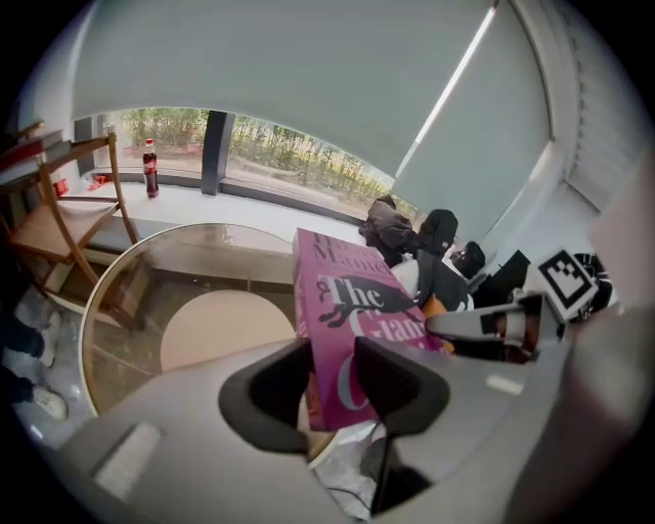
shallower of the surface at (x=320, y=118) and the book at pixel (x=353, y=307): The book at pixel (x=353, y=307)
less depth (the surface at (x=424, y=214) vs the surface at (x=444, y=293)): The surface at (x=444, y=293)
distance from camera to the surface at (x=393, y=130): 0.531 meters
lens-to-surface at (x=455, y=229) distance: 0.979 meters
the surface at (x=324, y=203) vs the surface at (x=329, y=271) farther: The surface at (x=324, y=203)
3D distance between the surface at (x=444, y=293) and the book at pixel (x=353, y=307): 0.919 meters
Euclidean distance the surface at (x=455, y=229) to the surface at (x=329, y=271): 1.285 meters
